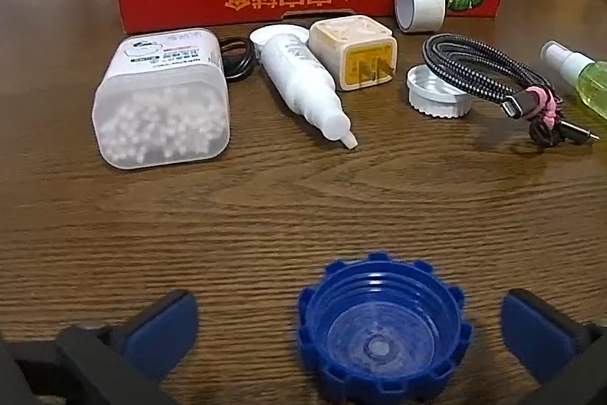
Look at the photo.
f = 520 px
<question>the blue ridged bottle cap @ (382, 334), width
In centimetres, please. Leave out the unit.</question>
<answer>4.9</answer>
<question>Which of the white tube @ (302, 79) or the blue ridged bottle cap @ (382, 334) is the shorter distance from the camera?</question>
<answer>blue ridged bottle cap</answer>
